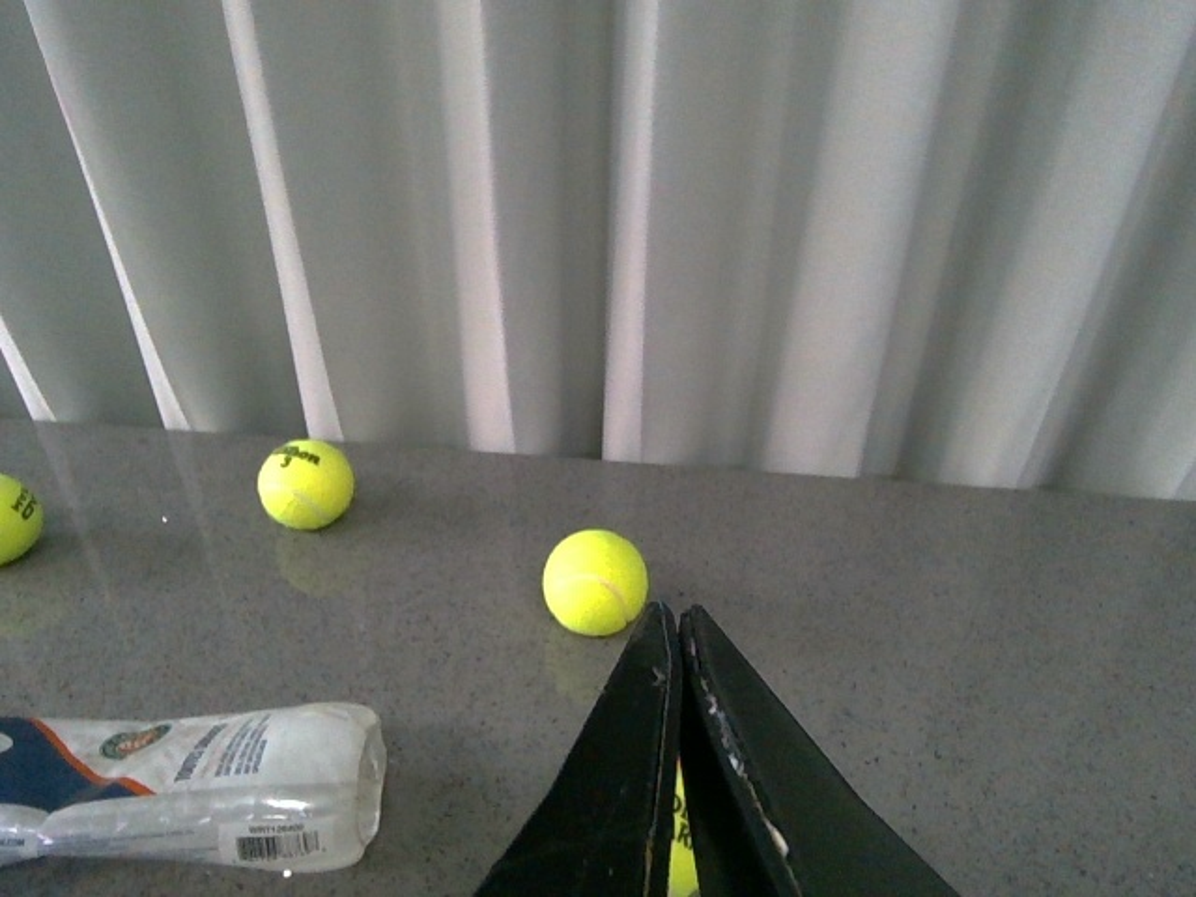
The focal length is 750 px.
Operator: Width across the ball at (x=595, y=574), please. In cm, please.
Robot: Somewhere near 6.6 cm.
